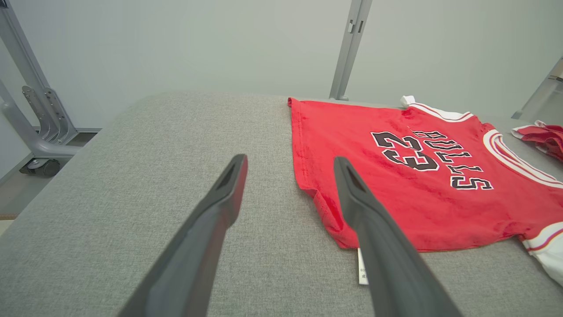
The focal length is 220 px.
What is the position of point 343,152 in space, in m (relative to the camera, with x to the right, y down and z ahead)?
(0.090, 0.002, 0.308)

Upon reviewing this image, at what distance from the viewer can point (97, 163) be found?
0.28 metres

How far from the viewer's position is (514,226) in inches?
8.98

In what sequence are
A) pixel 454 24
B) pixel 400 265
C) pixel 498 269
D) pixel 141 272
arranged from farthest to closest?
pixel 454 24, pixel 498 269, pixel 141 272, pixel 400 265

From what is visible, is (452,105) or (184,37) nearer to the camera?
(184,37)

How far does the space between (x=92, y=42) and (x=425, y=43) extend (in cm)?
106.0

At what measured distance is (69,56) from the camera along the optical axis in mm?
620

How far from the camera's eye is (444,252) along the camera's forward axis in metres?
0.22

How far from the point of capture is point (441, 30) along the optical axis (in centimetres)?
69.2

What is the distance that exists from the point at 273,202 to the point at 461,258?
20.7cm

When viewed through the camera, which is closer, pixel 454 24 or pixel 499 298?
pixel 499 298

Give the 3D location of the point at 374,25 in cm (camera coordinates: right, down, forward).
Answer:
(29.7, -39.9, 67.0)

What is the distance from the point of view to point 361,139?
34.6cm

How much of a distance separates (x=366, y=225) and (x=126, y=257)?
0.22 m

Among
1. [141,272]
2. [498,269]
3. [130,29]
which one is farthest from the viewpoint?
[130,29]

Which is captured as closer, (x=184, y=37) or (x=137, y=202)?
(x=137, y=202)

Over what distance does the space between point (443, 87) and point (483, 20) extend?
24.2 cm

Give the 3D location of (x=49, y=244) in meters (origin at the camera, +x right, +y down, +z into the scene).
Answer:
(-0.221, 0.089, 0.192)

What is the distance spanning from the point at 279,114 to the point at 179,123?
172 millimetres

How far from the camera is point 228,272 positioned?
0.617ft

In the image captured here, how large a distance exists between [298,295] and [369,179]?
0.535 ft

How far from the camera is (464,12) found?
26.06 inches

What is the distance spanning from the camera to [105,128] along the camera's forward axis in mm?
347
